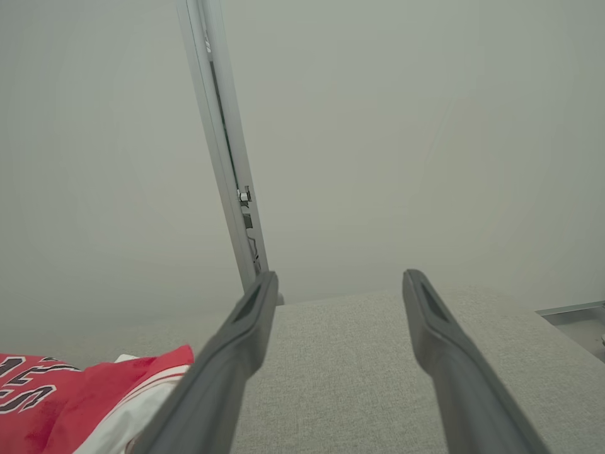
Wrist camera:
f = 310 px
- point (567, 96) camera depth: 63 centimetres
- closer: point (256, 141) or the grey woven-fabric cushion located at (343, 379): The grey woven-fabric cushion located at (343, 379)
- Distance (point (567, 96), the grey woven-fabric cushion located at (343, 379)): 77 centimetres
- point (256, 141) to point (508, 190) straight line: 59 centimetres
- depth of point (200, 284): 75 centimetres
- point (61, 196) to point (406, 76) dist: 74 centimetres
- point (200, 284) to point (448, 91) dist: 69 centimetres
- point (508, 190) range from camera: 70 centimetres
